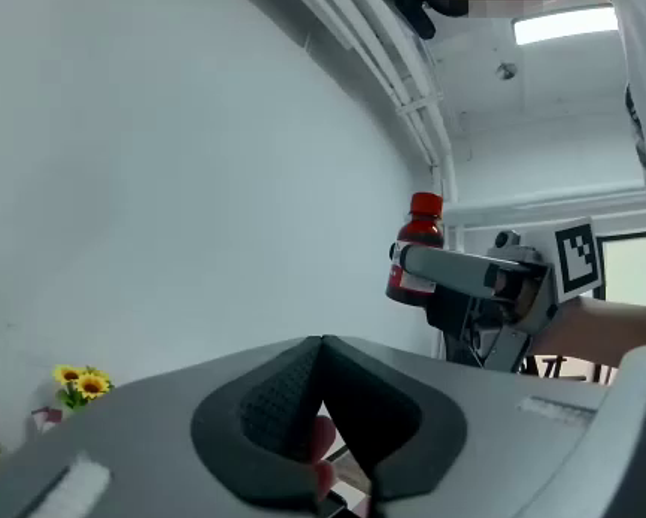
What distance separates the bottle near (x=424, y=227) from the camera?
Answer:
The depth is 20.9 cm.
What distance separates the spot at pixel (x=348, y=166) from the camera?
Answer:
The depth is 131.6 cm.
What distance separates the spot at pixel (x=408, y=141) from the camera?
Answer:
The depth is 205.0 cm.
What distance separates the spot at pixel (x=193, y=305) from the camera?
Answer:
The depth is 70.8 cm.
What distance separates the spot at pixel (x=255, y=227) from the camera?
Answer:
The depth is 87.5 cm.
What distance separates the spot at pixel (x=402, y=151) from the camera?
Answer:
The depth is 196.2 cm.
